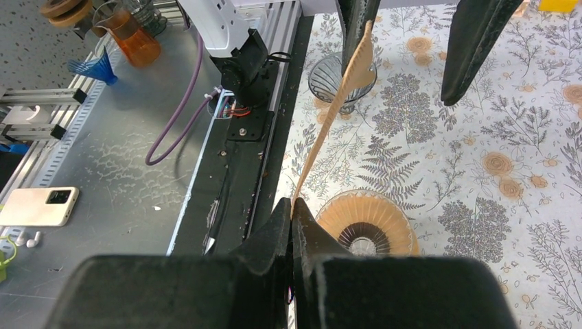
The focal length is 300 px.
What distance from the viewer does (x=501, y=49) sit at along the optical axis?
533 millimetres

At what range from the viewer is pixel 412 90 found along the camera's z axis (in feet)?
1.753

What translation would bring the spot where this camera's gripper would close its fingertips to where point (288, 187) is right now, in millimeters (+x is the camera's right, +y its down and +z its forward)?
(-8, 14, 349)

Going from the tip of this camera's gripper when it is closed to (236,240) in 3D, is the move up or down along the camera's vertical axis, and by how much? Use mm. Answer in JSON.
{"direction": "down", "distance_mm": 99}

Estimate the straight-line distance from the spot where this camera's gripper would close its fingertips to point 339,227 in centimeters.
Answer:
21.7

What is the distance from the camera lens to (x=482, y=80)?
512 mm

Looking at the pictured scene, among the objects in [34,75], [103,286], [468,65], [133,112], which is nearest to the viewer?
[103,286]

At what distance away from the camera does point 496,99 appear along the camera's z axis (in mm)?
490

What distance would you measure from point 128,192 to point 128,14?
1.362 feet

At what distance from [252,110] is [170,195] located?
222 millimetres

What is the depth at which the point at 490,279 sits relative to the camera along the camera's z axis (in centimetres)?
3.2

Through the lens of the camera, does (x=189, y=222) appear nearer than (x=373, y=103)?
Yes

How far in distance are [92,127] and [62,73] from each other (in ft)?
5.194

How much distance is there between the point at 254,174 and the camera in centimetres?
52.3

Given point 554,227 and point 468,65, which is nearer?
point 468,65

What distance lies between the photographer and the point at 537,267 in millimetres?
372

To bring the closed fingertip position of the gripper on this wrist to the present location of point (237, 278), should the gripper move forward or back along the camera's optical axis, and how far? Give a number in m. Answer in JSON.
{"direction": "back", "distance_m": 0.116}

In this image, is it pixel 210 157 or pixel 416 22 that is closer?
pixel 210 157

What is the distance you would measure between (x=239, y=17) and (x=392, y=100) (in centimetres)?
29.5

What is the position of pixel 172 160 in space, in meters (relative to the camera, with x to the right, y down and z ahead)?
(-0.237, -0.015, 0.580)

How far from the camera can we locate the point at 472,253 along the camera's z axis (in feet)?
1.295

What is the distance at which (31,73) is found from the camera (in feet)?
5.459

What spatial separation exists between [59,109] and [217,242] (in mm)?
596

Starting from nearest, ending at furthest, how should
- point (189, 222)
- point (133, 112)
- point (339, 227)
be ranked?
point (339, 227) < point (189, 222) < point (133, 112)

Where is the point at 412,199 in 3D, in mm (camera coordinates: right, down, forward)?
(179, 48, 445)

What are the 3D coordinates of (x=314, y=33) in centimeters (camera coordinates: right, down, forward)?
(4.7, -30.1, 66.1)

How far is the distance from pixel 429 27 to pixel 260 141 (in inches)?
16.20
